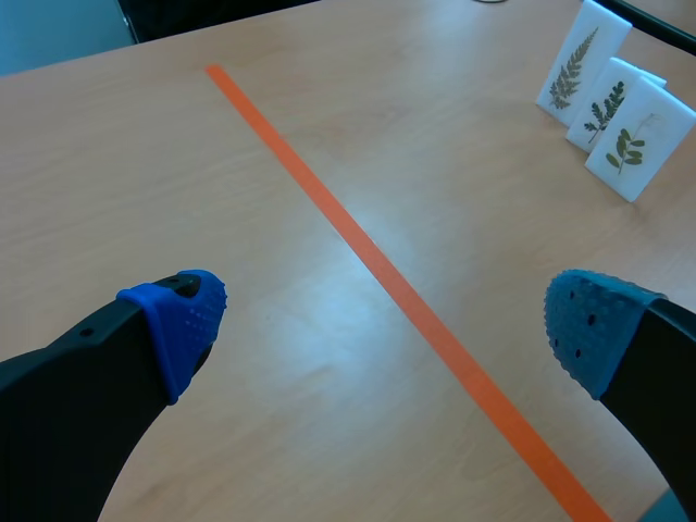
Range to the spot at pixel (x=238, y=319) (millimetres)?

313 mm

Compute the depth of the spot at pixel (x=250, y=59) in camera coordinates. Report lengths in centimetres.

49.6 cm

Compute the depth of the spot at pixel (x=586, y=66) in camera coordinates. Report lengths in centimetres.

41.2 cm

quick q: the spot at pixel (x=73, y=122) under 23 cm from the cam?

no

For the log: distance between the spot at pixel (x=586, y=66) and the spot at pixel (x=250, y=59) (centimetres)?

36.0 cm

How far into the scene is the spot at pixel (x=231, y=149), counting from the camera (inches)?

16.2 in

